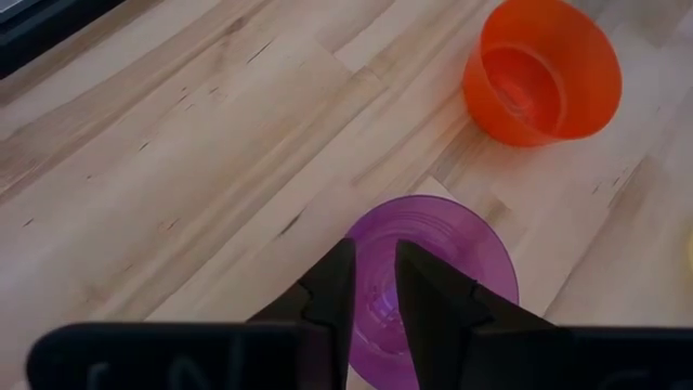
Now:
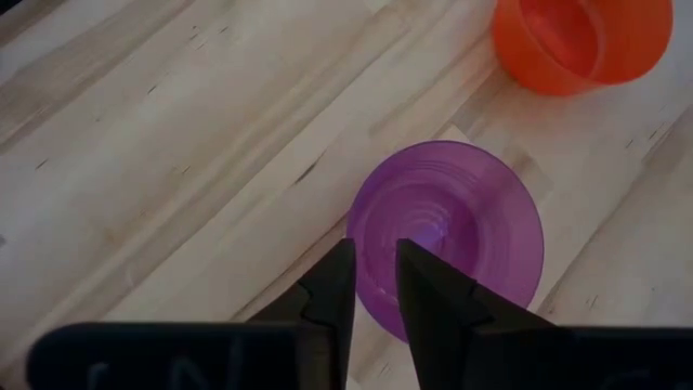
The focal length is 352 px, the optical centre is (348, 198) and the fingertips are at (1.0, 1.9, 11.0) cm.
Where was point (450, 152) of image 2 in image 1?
[428, 204]
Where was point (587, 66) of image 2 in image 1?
[551, 121]
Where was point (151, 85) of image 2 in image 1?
[142, 142]
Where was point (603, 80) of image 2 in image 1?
[565, 135]
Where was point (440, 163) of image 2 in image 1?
[418, 213]
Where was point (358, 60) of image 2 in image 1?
[340, 116]
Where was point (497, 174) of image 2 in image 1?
[471, 224]
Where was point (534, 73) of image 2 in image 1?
[502, 127]
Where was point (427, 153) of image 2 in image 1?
[406, 205]
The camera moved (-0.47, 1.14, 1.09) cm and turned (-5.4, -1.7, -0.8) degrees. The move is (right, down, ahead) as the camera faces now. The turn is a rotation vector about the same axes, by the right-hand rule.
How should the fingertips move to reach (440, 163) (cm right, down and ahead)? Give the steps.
Match in image 1: (418, 213)
Lens distortion: small
With the camera's turn undone = (418, 213) rotated by (5.4, 1.7, 0.8) degrees = (429, 181)
Disparity in y = 181 - 163 = 18 px
Pixels from centre = 181 - 198 = -17 px
Depth = (focal length * move down - pixels from centre * move ahead) / disparity = (352 * 1.14 - (-17) * 1.09) / 18 = (401.28 - (-18.53)) / 18 = 419.81 / 18 = 23.3 cm
Right of the camera = (x - centre x) * depth / focal length = (440 - 348) * 23.3 / 352 = 6.1 cm
Down from the camera = (y - centre y) * depth / focal length = (163 - 198) * 23.3 / 352 = -2.3 cm
Offset = (right, down, depth) - fingertips = (6.1, -2.3, 23.3) - (1.0, 1.9, 11.0) = (5.1, -4.2, 12.3) cm
Between the fingers? no
